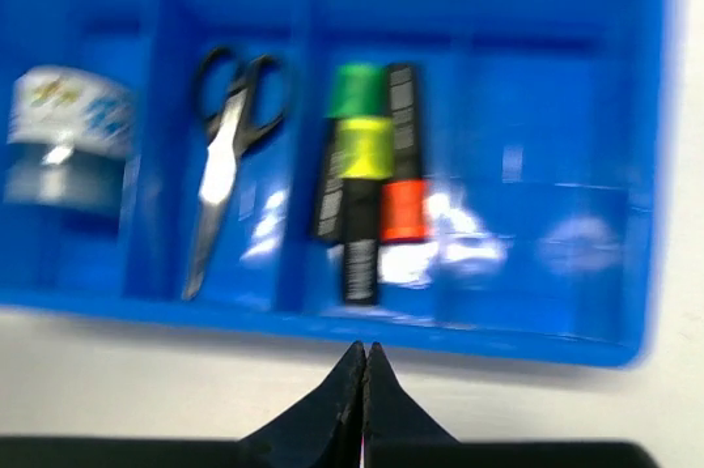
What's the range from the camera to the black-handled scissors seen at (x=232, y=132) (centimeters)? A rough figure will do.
approx. 31 cm
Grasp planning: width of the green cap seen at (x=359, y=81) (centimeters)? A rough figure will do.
approx. 3 cm
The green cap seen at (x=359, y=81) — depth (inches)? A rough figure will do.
approx. 12 in
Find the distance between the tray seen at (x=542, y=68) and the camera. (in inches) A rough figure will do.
approx. 12 in
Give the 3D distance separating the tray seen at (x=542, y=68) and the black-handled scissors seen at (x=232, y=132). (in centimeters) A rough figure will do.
approx. 19 cm
